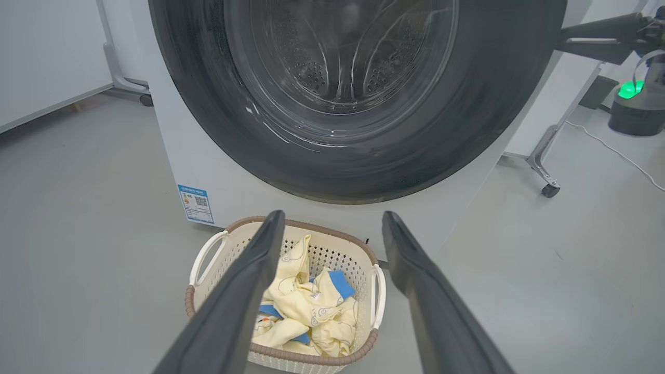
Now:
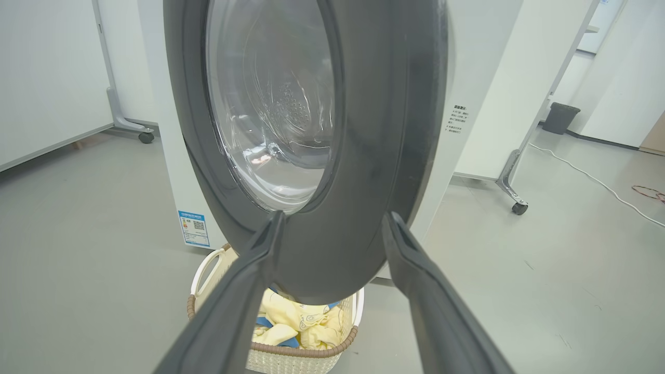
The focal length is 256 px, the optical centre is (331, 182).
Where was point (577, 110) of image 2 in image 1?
[616, 83]
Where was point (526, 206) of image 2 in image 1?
[557, 189]
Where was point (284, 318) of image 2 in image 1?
[294, 311]
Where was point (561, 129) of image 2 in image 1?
[596, 104]
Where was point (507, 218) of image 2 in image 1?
[535, 201]
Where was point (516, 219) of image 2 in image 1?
[545, 202]
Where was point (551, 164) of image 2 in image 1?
[583, 142]
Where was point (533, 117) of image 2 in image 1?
[579, 89]
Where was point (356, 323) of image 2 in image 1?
[376, 325]
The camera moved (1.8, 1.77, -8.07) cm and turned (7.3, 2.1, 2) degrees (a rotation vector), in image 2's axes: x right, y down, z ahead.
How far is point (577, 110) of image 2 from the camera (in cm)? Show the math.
In image 1: (616, 83)
Lens distortion: too large to triangulate
Depth by eye ≈ 276.9 cm
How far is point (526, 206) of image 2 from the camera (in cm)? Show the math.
In image 1: (557, 189)
Lens distortion: too large to triangulate
Depth by eye ≈ 108.3 cm
